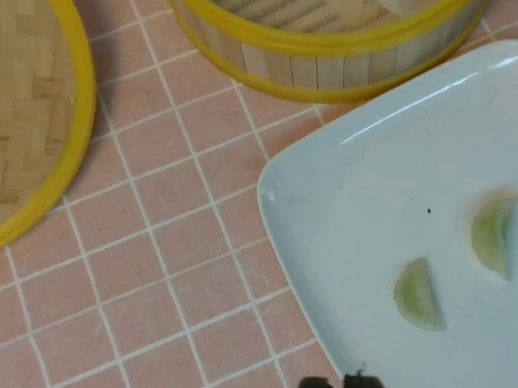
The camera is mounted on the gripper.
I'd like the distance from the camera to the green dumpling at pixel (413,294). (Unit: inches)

17.1 inches

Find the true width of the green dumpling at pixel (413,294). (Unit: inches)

1.0 inches

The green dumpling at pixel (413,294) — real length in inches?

1.7 inches

